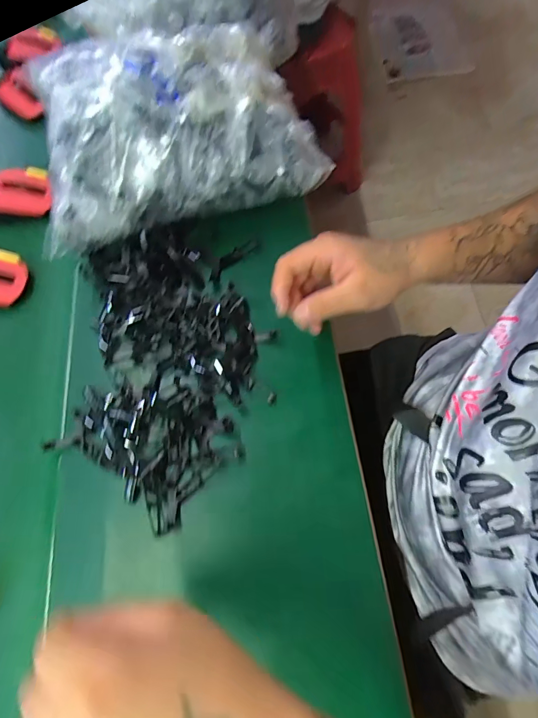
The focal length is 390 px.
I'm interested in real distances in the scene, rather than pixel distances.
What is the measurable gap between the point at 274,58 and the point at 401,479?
0.556 metres

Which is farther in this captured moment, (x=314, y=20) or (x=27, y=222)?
(x=314, y=20)

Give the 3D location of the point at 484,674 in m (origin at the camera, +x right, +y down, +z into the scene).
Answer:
(0.214, 0.314, 0.386)

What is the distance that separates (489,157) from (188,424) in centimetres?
146.9

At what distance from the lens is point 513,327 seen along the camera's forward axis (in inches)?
13.06

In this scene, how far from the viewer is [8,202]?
49.6 centimetres

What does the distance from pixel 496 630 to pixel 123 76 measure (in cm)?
58.5

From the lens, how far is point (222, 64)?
404mm

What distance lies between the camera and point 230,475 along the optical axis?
38.8 cm

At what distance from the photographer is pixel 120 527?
37.4cm

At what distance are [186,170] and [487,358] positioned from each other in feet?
1.131

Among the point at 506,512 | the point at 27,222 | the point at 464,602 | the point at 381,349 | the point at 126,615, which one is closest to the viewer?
the point at 126,615

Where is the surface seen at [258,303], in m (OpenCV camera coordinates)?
(-0.013, -0.068, 0.478)

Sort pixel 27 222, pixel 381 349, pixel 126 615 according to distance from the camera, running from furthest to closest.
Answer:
pixel 381 349
pixel 27 222
pixel 126 615

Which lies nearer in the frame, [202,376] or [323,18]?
[202,376]

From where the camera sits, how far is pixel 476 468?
308 millimetres

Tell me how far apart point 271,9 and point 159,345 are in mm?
425

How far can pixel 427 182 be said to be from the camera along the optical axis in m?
1.367

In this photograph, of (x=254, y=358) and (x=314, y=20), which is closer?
(x=254, y=358)

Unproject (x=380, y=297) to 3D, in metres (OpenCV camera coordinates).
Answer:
(0.100, -0.055, 0.350)

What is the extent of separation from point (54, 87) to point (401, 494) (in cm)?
55.1

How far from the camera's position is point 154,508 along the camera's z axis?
36.1cm

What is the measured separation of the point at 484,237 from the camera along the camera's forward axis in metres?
0.368
